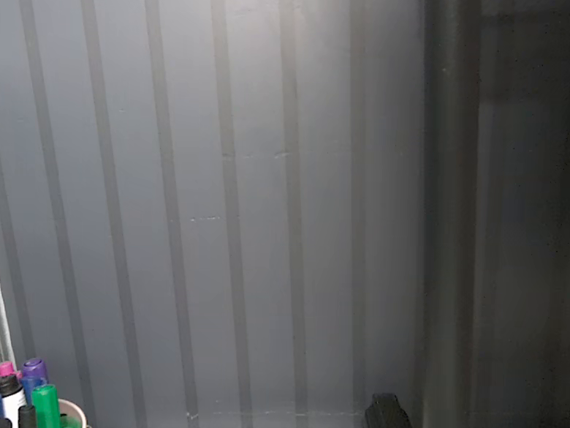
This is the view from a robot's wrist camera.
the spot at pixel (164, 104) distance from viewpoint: 43.1 cm.
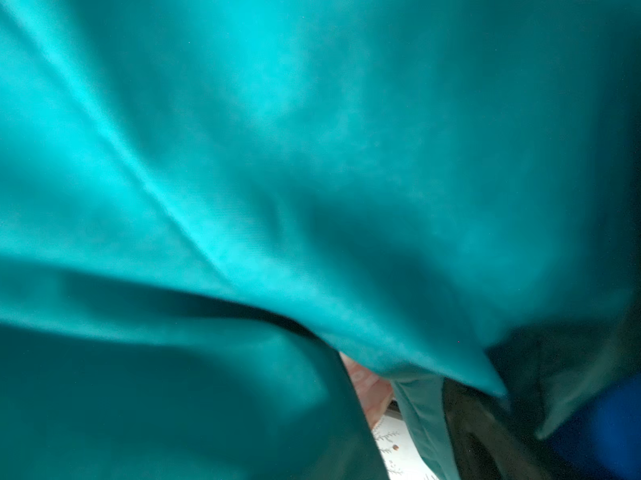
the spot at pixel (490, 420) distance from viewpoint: 7.3 cm.
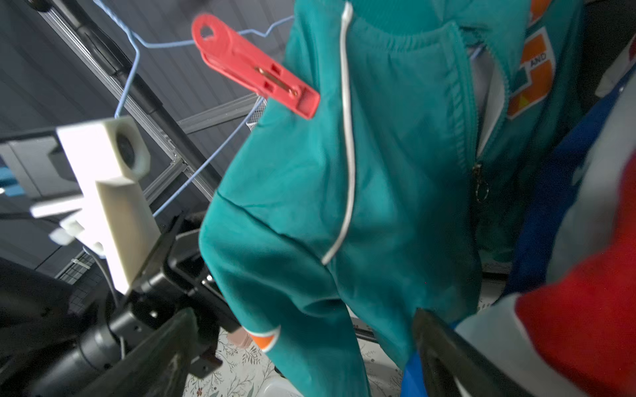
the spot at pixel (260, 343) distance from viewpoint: 14.3 cm.
